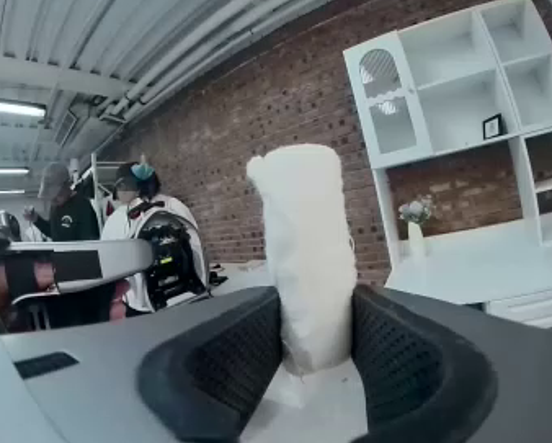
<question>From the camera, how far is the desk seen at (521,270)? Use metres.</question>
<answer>0.66</answer>
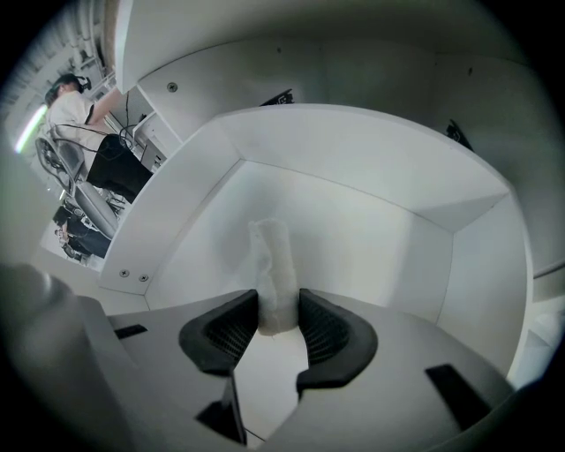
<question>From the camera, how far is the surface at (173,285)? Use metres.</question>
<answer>0.13</answer>
